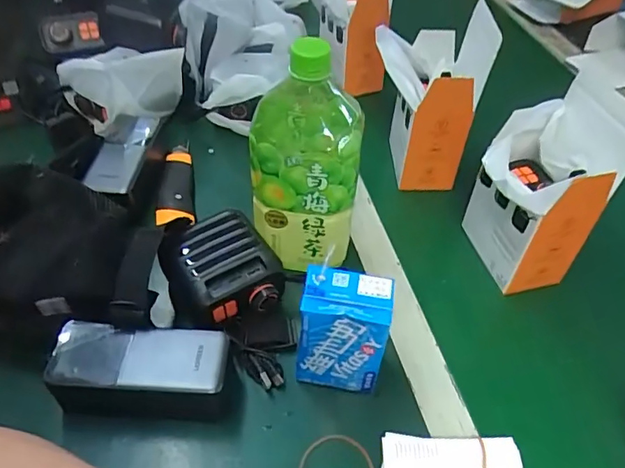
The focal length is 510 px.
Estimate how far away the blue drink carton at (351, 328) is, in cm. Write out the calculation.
Opposite edges: (353, 271), (331, 387)
Real span ~ 9.2 cm
Span in pixels = sqrt((353 - 331)**2 + (387 - 271)**2) = 118 px
Distance = focal length * real span / span in pixels = 510 * 9.2 / 118 = 39.8 cm
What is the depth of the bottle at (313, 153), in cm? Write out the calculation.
Opposite edges: (316, 36), (290, 270)
Real span ~ 20.5 cm
Span in pixels = sqrt((316 - 290)**2 + (270 - 36)**2) = 235 px
Distance = focal length * real span / span in pixels = 510 * 20.5 / 235 = 44.5 cm
